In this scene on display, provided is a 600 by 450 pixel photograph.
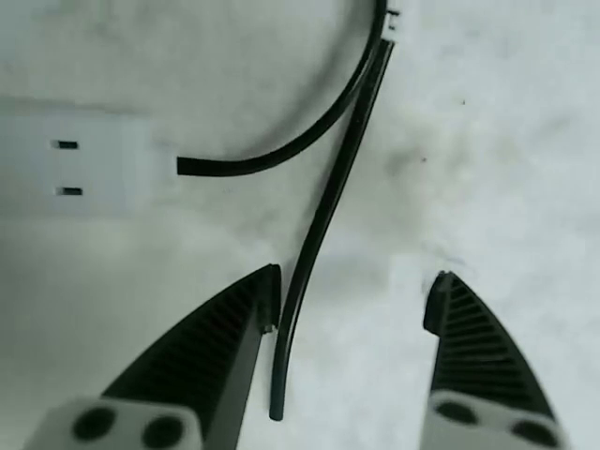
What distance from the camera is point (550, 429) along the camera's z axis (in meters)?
0.072

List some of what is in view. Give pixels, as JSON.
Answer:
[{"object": "straight cord", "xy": [323, 226]}, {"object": "curved cord", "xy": [183, 168]}]

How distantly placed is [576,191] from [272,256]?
10.0cm

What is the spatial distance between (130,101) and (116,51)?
0.048 ft

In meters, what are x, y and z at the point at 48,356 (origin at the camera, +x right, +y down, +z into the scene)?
(-0.083, 0.046, 0.144)

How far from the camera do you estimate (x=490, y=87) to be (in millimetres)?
130

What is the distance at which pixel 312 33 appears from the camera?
12.5 cm

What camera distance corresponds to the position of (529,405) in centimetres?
7.9

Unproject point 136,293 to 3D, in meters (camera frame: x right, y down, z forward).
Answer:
(-0.052, 0.025, 0.140)

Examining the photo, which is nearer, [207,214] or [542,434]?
[542,434]

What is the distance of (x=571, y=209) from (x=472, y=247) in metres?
0.034

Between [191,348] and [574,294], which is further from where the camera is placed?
[574,294]

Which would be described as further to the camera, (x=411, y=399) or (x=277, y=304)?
(x=411, y=399)

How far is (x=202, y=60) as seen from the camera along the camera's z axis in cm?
12.6

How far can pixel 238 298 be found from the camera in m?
0.114

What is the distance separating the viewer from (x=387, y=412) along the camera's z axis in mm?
154

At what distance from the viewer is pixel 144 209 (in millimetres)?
134
